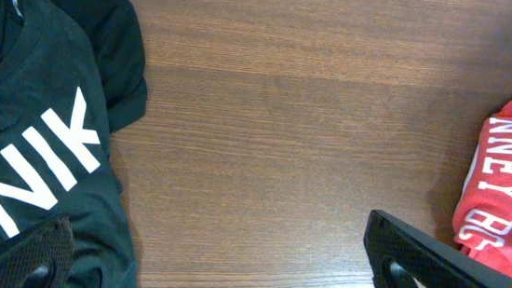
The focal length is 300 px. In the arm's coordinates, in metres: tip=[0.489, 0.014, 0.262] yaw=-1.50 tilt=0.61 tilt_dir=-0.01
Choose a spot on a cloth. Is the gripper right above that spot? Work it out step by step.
Cloth: at (486, 213)
Where the gripper would land: (208, 183)
Offset right in the image ≈ 0.300 m
Offset up in the image ≈ -0.028 m
Image right, in the arm's axes = (cos(yaw), sin(yaw)) = (cos(-1.50), sin(-1.50)) = (0.071, -0.997)
Image up, in the arm's axes = (-sin(yaw), cos(yaw)) = (0.997, 0.071)
Move = offset right × image right + offset up × image up = 0.300 × (0.071, -0.997) + (-0.028) × (0.997, 0.071) = (-0.007, -0.301) m
Target = tip + move = (0.489, 0.014) + (-0.007, -0.301) = (0.482, -0.287) m
Distance to move = √((-0.007)² + (-0.301)²) = 0.301 m
Lined up (within 0.02 m)? 0.301 ≥ 0.02, so no
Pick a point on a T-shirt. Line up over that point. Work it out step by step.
T-shirt: at (17, 165)
Where the gripper would land: (208, 183)
Offset right in the image ≈ -0.212 m
Offset up in the image ≈ 0.020 m
Image right, in the arm's axes = (cos(yaw), sin(yaw)) = (cos(-1.50), sin(-1.50)) = (0.071, -0.997)
Image up, in the arm's axes = (-sin(yaw), cos(yaw)) = (0.997, 0.071)
Move = offset right × image right + offset up × image up = -0.212 × (0.071, -0.997) + 0.020 × (0.997, 0.071) = (0.005, 0.213) m
Target = tip + move = (0.489, 0.014) + (0.005, 0.213) = (0.494, 0.227) m
Distance to move = √(0.005² + 0.213²) = 0.213 m
Lined up already (within 0.02 m)? 0.213 ≥ 0.02, so no
